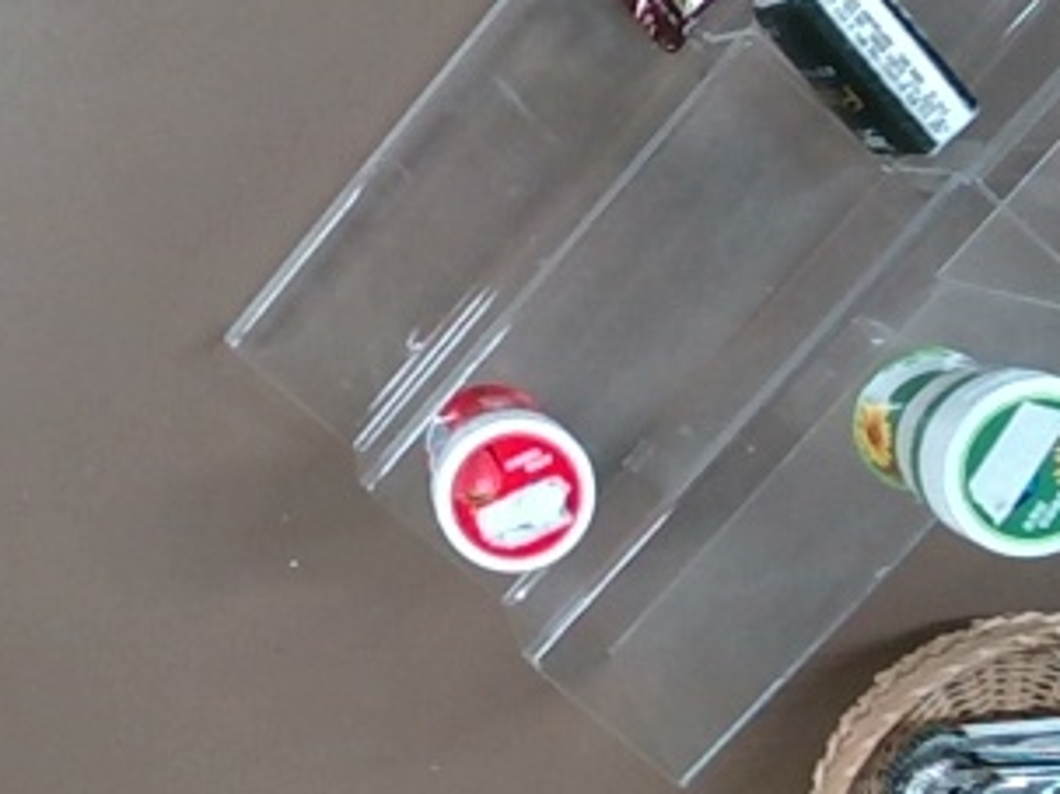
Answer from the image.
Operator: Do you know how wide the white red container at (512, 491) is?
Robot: 6.1 centimeters
